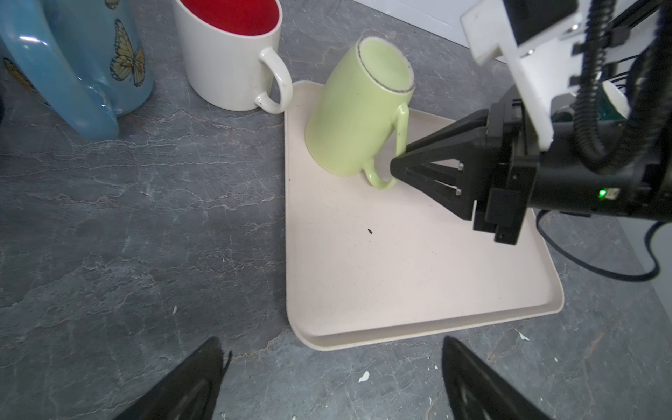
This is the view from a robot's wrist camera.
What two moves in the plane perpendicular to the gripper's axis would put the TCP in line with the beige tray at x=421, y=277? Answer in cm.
The gripper should go 9.7 centimetres to the right and 9.0 centimetres down.
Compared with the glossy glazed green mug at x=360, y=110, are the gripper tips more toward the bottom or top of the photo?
The gripper tips are closer to the bottom edge than the glossy glazed green mug at x=360, y=110.
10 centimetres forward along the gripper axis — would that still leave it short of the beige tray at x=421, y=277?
Yep.
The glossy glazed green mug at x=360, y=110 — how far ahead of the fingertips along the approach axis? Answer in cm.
Around 15.1 centimetres to go.
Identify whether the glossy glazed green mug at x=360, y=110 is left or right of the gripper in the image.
Right, as far as I can tell.
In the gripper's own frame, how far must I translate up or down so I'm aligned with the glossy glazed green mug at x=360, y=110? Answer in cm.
Move 7.1 centimetres up.
